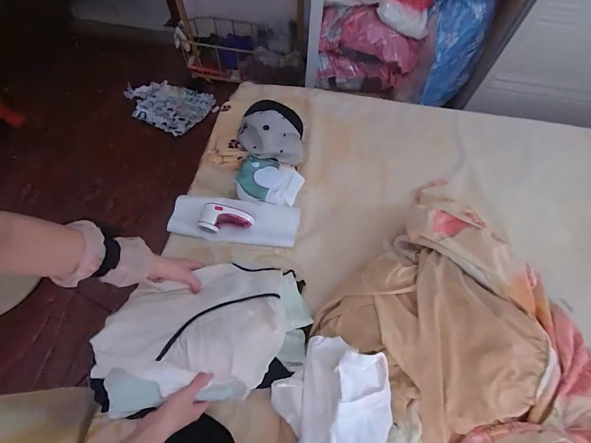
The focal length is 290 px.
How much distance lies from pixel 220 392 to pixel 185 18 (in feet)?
6.446

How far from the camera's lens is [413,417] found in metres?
0.508

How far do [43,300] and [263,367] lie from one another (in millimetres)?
1086

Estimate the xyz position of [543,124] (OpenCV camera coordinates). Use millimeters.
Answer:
(853, -335, 997)

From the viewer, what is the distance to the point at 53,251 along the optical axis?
1.323 ft

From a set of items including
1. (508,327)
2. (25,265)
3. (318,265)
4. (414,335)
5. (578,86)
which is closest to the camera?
(25,265)

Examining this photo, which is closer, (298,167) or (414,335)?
(414,335)

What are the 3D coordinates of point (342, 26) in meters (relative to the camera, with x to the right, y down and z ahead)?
(0.221, -0.917, 1.360)

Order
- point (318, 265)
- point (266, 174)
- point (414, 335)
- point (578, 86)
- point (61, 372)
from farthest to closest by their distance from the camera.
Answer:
point (578, 86) → point (61, 372) → point (266, 174) → point (318, 265) → point (414, 335)

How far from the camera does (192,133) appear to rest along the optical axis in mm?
1564

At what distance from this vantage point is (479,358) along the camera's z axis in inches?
18.86

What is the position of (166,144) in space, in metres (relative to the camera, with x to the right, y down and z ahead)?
(-0.700, -0.419, 1.568)

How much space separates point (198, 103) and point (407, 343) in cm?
165.8

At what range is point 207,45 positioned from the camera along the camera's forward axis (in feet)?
5.408

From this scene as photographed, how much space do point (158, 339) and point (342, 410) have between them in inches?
12.82

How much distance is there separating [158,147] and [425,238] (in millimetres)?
1453

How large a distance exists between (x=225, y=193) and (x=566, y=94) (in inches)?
62.79

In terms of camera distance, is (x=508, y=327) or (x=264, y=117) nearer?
(x=508, y=327)

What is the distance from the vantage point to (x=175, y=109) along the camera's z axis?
63.40 inches

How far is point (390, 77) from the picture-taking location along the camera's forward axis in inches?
59.03

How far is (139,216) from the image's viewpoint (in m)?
1.400

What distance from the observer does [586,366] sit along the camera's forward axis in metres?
0.480
